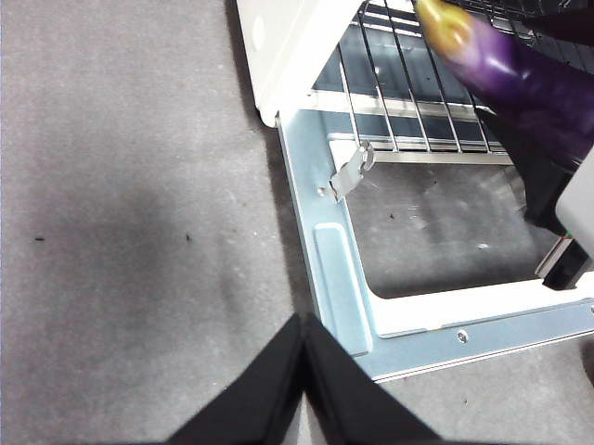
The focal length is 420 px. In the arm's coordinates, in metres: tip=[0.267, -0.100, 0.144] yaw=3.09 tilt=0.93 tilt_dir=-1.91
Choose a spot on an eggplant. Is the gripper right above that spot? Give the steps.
Eggplant: at (543, 96)
Where the gripper would land: (225, 386)
Offset right in the image ≈ 0.128 m
Offset up in the image ≈ 0.130 m
Image right, in the arm's axes = (cos(yaw), sin(yaw)) = (cos(3.09), sin(3.09)) = (-0.999, 0.052)
Image up, in the arm's axes = (-sin(yaw), cos(yaw)) = (-0.052, -0.999)
Move = offset right × image right + offset up × image up = 0.128 × (-0.999, 0.052) + 0.130 × (-0.052, -0.999) = (-0.135, -0.123) m
New position = tip + move = (0.267, -0.100) + (-0.135, -0.123) = (0.132, -0.223) m
Length of the move = √((-0.135)² + (-0.123)²) = 0.183 m
Lined up (within 0.02 m)? 0.183 ≥ 0.02, so no
